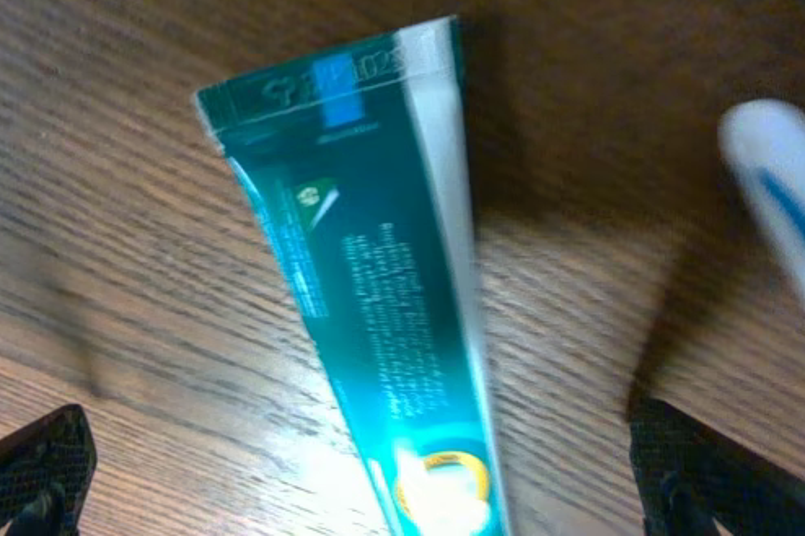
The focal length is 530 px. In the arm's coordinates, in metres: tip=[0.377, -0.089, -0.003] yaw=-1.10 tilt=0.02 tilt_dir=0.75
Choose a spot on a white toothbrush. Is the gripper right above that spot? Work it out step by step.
White toothbrush: at (799, 183)
Where the gripper would land: (346, 434)
Error right in the image ~ 0.062 m
Error up in the image ~ 0.048 m
Image right, in the arm's axes = (cos(yaw), sin(yaw)) = (cos(-1.10), sin(-1.10)) = (0.454, -0.891)
Image up, in the arm's axes = (-sin(yaw), cos(yaw)) = (0.891, 0.454)
Move = error right * image right + error up * image up = 0.062 * (0.454, -0.891) + 0.048 * (0.891, 0.454) = (0.071, -0.033) m
Target = tip + move = (0.377, -0.089) + (0.071, -0.033) = (0.448, -0.122) m
Distance to move = sqrt(0.071**2 + (-0.033)**2) = 0.078 m
Lined up (within 0.02 m)? 0.078 >= 0.02, so no
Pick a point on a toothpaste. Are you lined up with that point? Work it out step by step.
Toothpaste: at (336, 129)
Where the gripper would land: (346, 434)
Error right in the image ~ -0.001 m
Error up in the image ~ 0.055 m
Image right, in the arm's axes = (cos(yaw), sin(yaw)) = (cos(-1.10), sin(-1.10)) = (0.454, -0.891)
Image up, in the arm's axes = (-sin(yaw), cos(yaw)) = (0.891, 0.454)
Move = error right * image right + error up * image up = -0.001 * (0.454, -0.891) + 0.055 * (0.891, 0.454) = (0.049, 0.026) m
Target = tip + move = (0.377, -0.089) + (0.049, 0.026) = (0.426, -0.063) m
Distance to move = sqrt(0.049**2 + 0.026**2) = 0.055 m
Lined up (within 0.02 m)? 0.055 >= 0.02, so no
